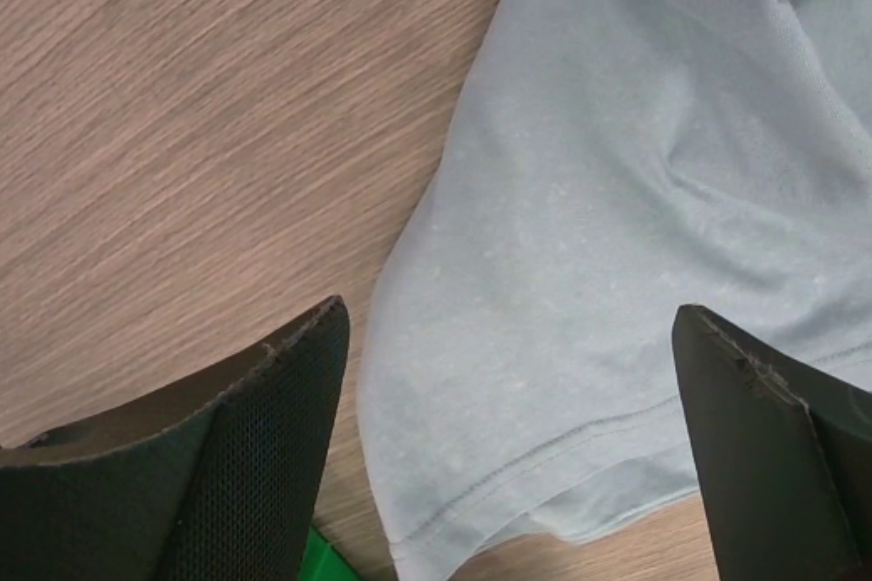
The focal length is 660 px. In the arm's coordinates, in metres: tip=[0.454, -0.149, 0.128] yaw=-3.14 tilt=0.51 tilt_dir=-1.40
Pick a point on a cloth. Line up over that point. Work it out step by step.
Cloth: pixel (733, 173)
Spot straight below the gripper: (542, 191)
Error right in the image ≈ 0.069 m
Error up in the image ≈ 0.004 m
Image right, in the arm's axes = (cos(yaw), sin(yaw)) = (cos(-3.14), sin(-3.14)) = (-1.000, -0.002)
Image up, in the arm's axes = (-sin(yaw), cos(yaw)) = (0.002, -1.000)
Move = error right · image right + error up · image up = 0.069 · (-1.000, -0.002) + 0.004 · (0.002, -1.000) = (-0.069, -0.004) m
Goal = tip + move = (0.454, -0.149) + (-0.069, -0.004) = (0.385, -0.153) m
Length of the move = √((-0.069)² + (-0.004)²) = 0.069 m
Lined up to begin with (within 0.02 m)? 0.069 ≥ 0.02, so no
